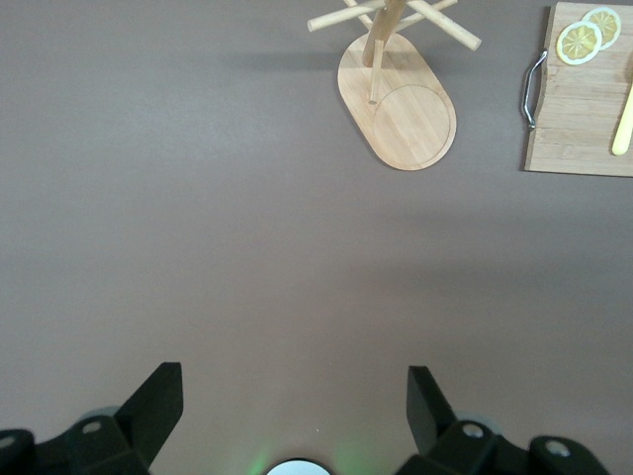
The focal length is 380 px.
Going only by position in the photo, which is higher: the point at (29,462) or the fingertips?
The fingertips.
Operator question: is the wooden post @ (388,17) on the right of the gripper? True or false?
True.
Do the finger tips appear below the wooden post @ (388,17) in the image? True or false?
True.
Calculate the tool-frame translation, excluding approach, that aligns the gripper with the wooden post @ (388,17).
Right by 7.8 centimeters / up by 26.5 centimeters.
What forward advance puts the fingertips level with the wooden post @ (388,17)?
Roughly 23.8 centimeters.
